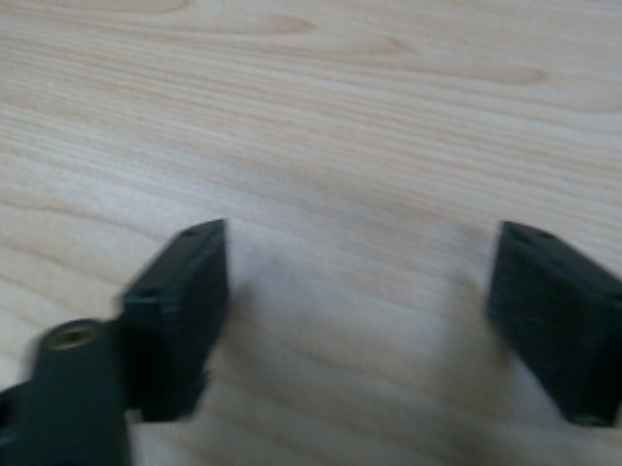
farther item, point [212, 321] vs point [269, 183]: Point [269, 183].
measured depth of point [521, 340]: 7.9cm.
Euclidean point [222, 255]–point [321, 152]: 5.4cm.
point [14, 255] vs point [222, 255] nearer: Point [222, 255].
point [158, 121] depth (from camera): 13.6cm.
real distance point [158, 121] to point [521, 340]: 12.0cm.
